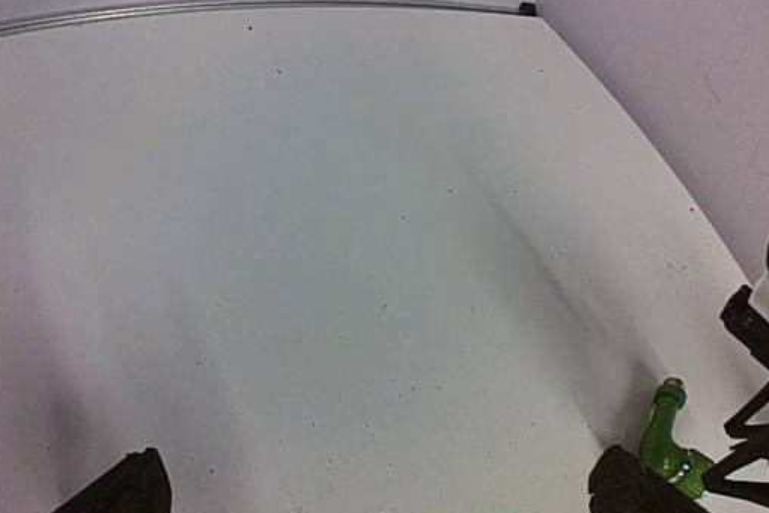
Question: Fingertips to the green tap, what's the distance (metres)? Round it. Format: JSON
Answer: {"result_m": 0.33}

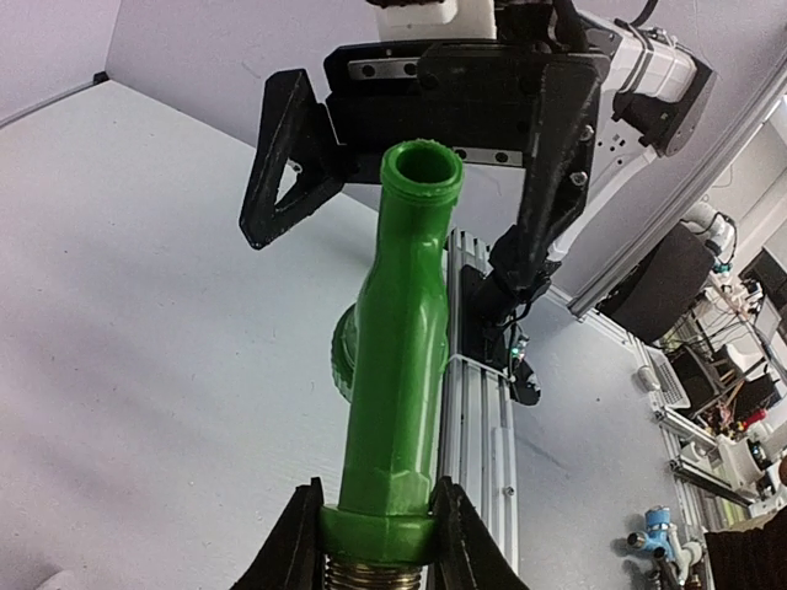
Question: Fingertips to the green tap, what's the distance (metres)? Round it. Format: JSON
Answer: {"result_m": 0.04}

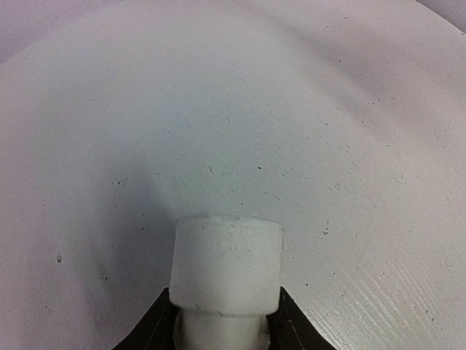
Question: Fingertips to the white fitting, what's the distance (metres)? Round it. Format: JSON
Answer: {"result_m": 0.03}

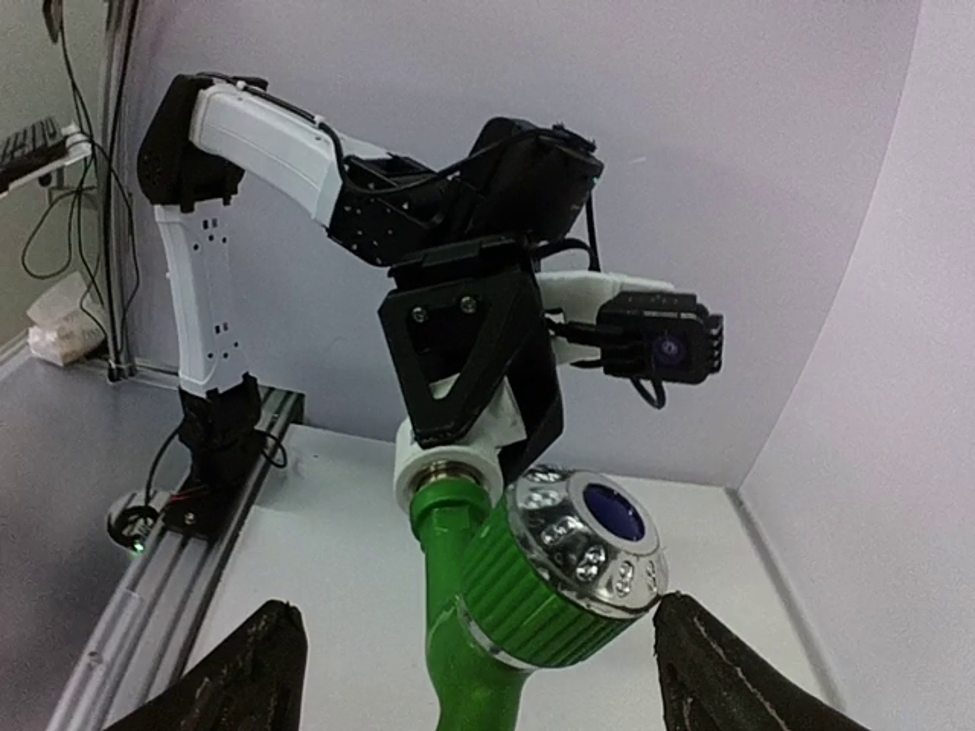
Question: Fingertips to the ribbed green knob, what's the distance (metres)? Round it. Format: JSON
Answer: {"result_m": 0.02}

